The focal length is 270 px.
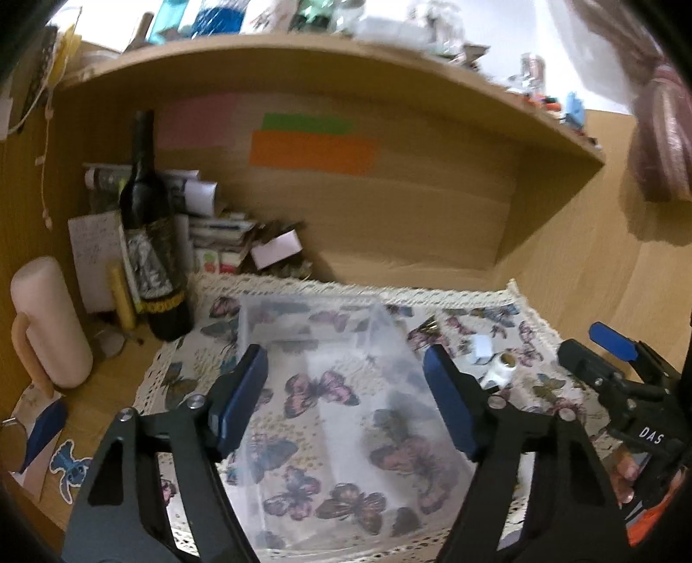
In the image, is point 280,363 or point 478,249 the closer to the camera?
point 280,363

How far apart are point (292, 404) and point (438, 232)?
40.7cm

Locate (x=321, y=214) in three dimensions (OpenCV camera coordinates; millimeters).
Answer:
(-42, -112, 448)

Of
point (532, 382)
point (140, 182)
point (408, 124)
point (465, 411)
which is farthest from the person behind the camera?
point (408, 124)

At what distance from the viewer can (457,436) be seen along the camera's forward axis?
0.223 ft

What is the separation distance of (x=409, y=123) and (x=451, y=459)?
0.48 meters

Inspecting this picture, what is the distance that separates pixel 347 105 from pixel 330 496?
0.50 m

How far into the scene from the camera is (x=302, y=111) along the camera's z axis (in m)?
0.36

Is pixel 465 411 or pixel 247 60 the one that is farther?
pixel 247 60

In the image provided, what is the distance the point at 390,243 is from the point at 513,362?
303mm

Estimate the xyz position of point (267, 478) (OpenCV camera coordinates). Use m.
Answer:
(-0.067, 0.168, 0.171)

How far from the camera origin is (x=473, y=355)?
0.33 m

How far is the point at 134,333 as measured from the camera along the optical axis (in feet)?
0.94

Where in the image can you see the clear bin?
[342, 390]

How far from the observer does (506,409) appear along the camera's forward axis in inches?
2.52

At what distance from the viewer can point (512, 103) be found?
7.58 inches

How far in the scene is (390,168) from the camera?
1.393 feet

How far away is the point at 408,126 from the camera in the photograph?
389 millimetres
